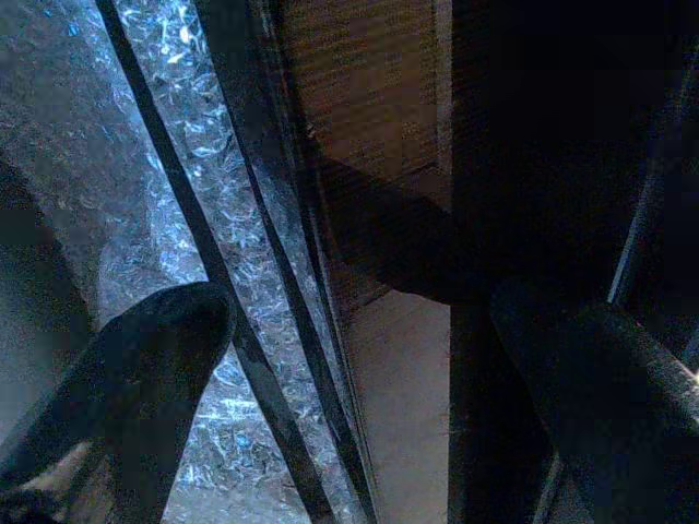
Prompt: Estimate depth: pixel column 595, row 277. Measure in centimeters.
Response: Roughly 9.3 cm from the viewpoint.

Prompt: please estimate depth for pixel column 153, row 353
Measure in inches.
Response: 2.7 in or so.

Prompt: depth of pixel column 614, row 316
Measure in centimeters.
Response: Around 7.0 cm.

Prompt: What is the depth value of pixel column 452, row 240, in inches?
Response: 3.8 in.

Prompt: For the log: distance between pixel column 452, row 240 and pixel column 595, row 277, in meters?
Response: It's about 0.031 m.

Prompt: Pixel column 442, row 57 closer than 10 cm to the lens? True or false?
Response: True

